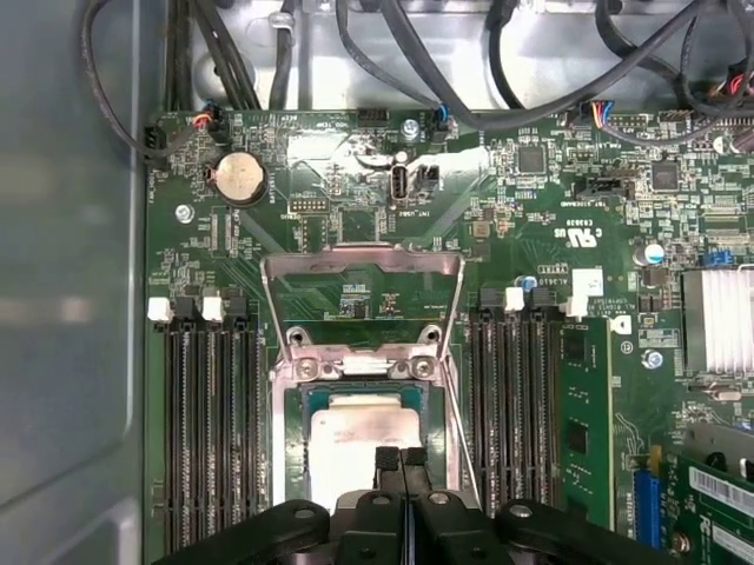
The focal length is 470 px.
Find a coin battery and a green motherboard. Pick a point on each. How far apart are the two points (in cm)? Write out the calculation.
Coin battery: at (238, 175), depth ≈ 18.9 cm
Green motherboard: at (542, 223), depth ≈ 19.7 cm
Difference in the image plane ≈ 12.7 cm
Depth difference = 19.7 - 18.9 = 0.8 cm
Total distance = sqrt(difference in the image plane^2 + depth difference^2) = sqrt(12.7^2 + 0.8^2) = 12.7 cm
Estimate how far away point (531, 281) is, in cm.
18.8
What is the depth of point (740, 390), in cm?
19.5
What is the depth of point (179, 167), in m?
0.195
